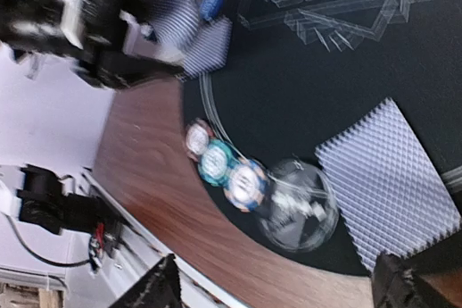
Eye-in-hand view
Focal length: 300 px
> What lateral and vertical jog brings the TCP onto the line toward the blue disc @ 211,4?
Needs 3.4 in to the left and 2.5 in up to point at the blue disc @ 211,4.
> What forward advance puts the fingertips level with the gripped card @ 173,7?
About 7.7 in, forward only.
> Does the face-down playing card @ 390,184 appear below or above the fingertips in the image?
The face-down playing card @ 390,184 appears above the fingertips in the image.
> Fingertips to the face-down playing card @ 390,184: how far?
I estimate 3.9 in.
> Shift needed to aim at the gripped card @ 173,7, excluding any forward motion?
It needs 3.5 in to the left and 2.9 in up.
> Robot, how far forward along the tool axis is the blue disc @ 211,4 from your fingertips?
Looks like 13.4 in.
